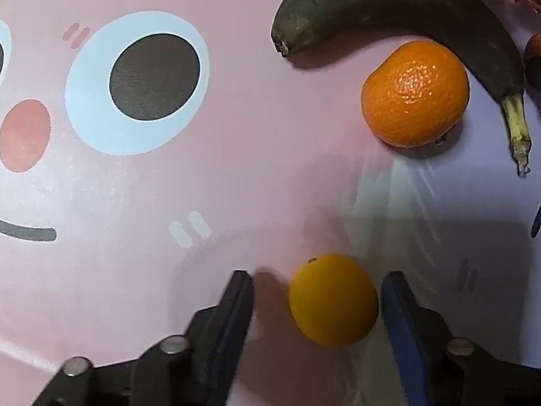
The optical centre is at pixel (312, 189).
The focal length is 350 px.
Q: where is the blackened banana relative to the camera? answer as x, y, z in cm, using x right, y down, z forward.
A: (3.8, -8.2, 13.2)
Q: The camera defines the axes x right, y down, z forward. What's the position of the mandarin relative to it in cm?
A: (3.5, -3.5, 11.2)
